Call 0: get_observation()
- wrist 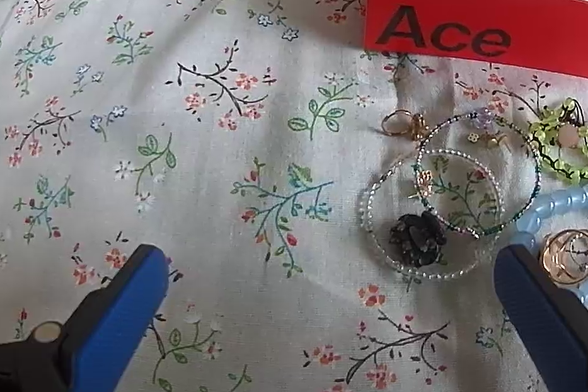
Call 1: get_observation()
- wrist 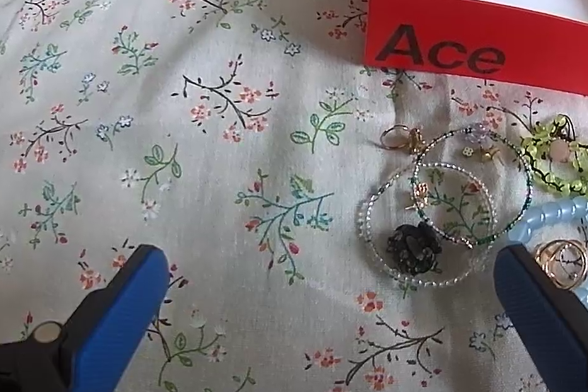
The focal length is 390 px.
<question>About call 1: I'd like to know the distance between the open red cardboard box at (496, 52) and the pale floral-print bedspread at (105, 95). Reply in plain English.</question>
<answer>Going straight from the open red cardboard box at (496, 52) to the pale floral-print bedspread at (105, 95) covers 8.9 inches.</answer>
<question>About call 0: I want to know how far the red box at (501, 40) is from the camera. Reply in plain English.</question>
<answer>The red box at (501, 40) appears at a camera distance of 7.3 inches.</answer>
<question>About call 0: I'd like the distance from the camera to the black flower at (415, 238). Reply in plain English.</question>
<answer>The photo places the black flower at (415, 238) at a depth of 6.1 inches.</answer>
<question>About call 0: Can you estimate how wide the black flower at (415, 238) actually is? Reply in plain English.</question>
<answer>Measured across, the black flower at (415, 238) comes to 0.9 inches.</answer>
